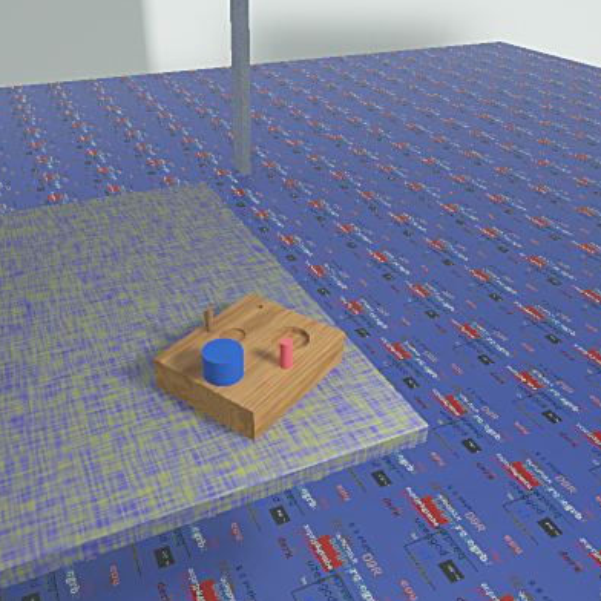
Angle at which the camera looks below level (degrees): 33°
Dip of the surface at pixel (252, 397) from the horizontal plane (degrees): 0°
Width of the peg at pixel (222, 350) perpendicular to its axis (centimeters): 5.1 cm
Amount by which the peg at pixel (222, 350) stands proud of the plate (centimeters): 3.5 cm
